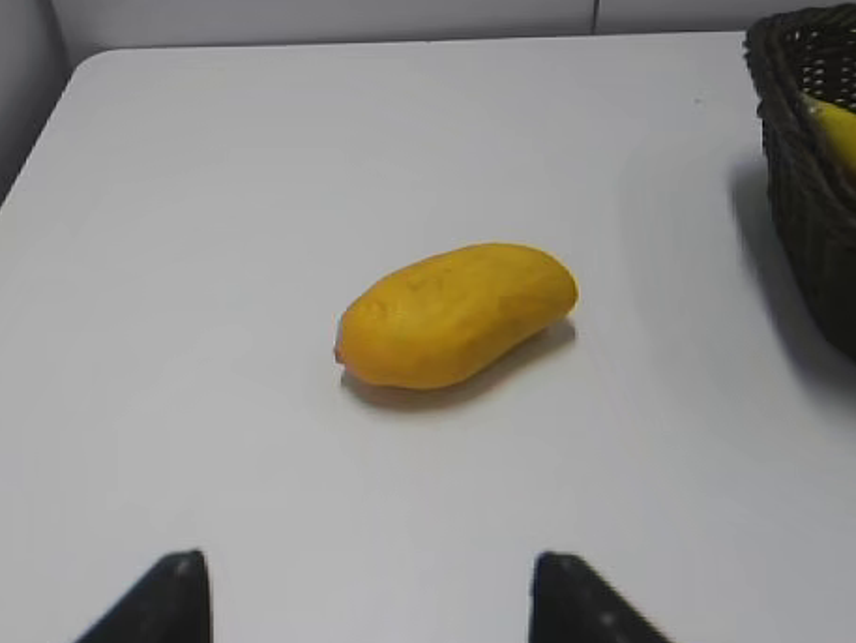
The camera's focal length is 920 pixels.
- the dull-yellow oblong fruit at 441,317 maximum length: 10.3 cm
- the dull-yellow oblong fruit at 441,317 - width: 5.5 cm
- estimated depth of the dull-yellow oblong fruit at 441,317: 38.9 cm
